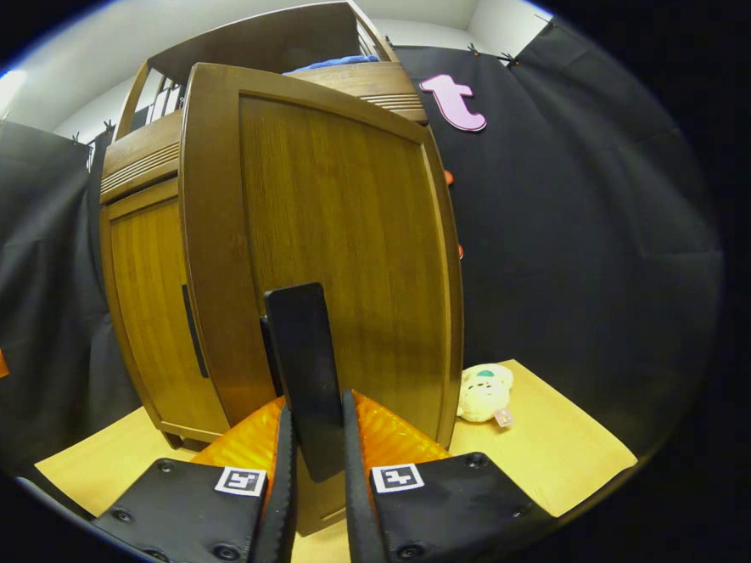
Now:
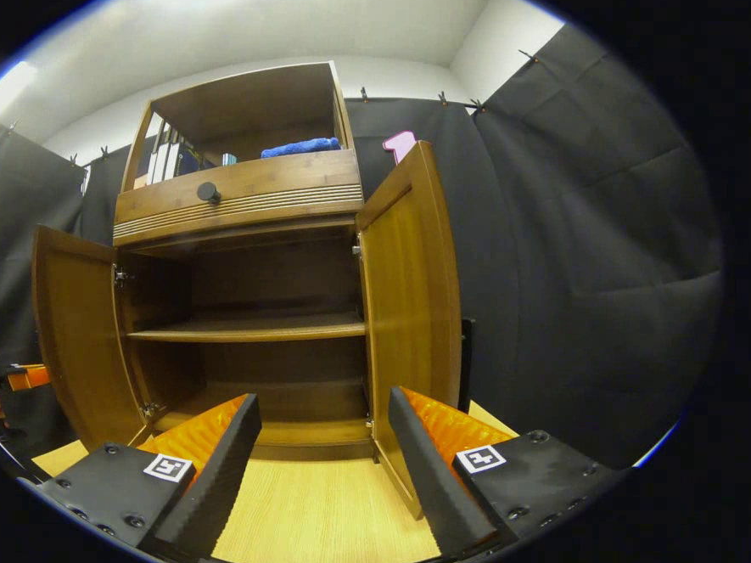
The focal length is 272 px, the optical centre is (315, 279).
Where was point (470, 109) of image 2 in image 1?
[504, 62]
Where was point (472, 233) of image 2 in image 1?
[533, 187]
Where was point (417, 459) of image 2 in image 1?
on the gripper
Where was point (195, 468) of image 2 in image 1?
on the gripper
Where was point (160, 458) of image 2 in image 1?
on the gripper
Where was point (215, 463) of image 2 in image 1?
on the gripper
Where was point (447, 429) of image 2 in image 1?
on the gripper
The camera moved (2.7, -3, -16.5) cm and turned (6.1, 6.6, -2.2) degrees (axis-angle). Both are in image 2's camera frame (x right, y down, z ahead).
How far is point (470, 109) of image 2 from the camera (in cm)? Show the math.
Match in image 1: (504, 62)
Lens distortion: too large to triangulate
Depth: about 88.6 cm
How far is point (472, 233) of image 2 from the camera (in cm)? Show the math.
Match in image 1: (533, 187)
Lens distortion: too large to triangulate
Depth: about 81.2 cm
